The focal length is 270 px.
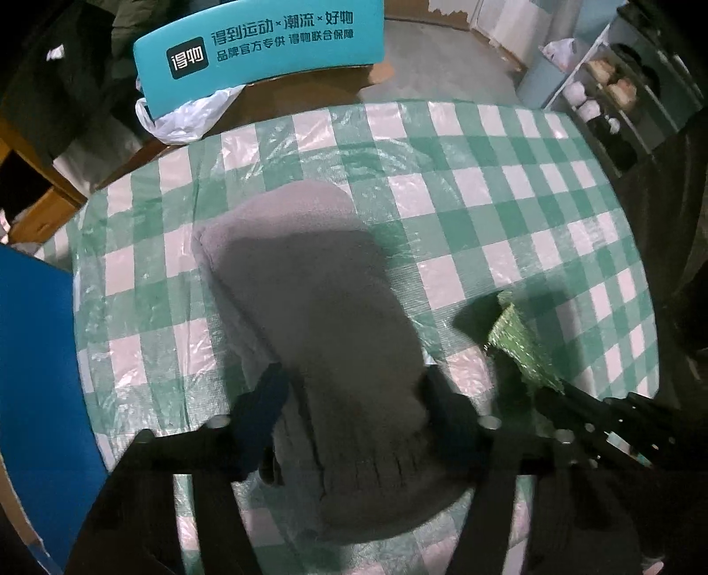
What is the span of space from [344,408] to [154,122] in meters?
0.437

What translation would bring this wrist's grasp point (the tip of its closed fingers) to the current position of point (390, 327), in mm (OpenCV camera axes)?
(20, -19, 11)

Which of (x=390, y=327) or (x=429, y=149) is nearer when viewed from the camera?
(x=390, y=327)

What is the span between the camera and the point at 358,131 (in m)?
0.187

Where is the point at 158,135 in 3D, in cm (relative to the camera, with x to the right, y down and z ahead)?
(-27.6, -23.1, 25.9)

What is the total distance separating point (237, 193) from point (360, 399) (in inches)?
6.36

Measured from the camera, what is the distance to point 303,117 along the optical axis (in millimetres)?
177

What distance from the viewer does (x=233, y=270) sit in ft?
0.502

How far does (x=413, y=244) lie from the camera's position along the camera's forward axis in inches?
7.48

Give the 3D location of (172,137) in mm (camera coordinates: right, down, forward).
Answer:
(-255, -227, 270)

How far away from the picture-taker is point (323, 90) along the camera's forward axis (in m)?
0.341

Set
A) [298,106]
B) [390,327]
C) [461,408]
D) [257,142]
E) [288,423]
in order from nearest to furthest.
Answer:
1. [461,408]
2. [288,423]
3. [390,327]
4. [257,142]
5. [298,106]

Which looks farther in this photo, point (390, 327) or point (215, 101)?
point (215, 101)

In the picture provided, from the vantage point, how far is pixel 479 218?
0.199 m

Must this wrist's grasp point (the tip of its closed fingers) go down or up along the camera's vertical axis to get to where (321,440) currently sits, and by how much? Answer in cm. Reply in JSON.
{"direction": "down", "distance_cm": 3.1}

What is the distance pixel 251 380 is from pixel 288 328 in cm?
4.2

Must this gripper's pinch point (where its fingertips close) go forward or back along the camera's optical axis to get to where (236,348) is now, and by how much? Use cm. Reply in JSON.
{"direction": "forward", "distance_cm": 2.6}

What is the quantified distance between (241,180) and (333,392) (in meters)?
0.160

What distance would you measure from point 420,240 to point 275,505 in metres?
0.217

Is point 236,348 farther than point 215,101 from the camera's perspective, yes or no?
No

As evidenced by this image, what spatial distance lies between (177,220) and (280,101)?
0.974 ft

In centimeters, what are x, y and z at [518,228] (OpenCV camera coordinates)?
(14.7, -6.1, 20.2)

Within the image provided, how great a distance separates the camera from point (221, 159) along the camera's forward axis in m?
0.170

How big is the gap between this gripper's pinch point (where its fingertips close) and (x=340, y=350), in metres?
0.011

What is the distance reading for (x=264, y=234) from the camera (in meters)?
0.159

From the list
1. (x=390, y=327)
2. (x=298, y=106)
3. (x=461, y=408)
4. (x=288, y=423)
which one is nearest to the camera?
(x=461, y=408)

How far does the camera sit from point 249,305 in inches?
5.85
